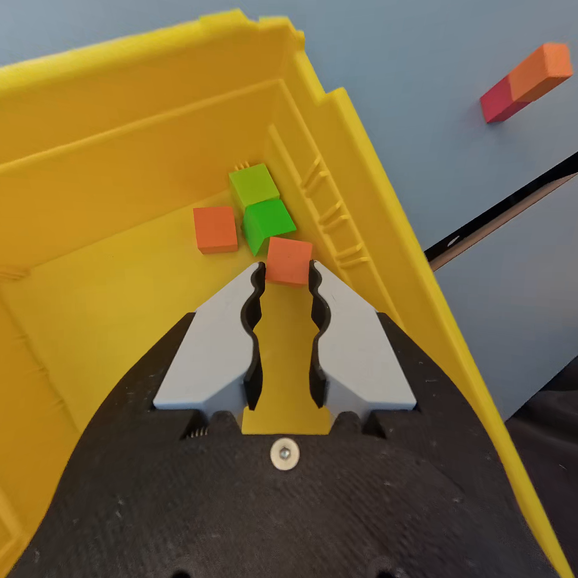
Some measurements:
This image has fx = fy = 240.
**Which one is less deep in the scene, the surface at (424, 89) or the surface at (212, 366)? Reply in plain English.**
Pretty sure it's the surface at (212, 366).

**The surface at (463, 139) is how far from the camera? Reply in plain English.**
That's 231mm.

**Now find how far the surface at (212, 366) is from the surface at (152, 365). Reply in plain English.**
About 18mm apart.

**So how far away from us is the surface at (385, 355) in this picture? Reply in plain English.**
It's about 77mm away.

